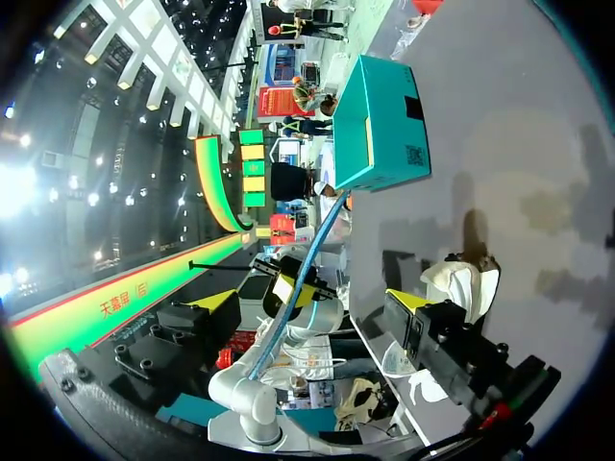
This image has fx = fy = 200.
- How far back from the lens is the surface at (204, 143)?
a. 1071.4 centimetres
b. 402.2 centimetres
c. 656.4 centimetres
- c.
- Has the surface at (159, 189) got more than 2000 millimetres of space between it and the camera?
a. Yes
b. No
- a.
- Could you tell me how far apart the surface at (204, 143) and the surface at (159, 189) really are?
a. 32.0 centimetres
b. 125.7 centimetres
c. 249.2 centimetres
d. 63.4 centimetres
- c.
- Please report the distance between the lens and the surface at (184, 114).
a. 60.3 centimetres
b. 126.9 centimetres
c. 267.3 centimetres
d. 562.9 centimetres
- d.
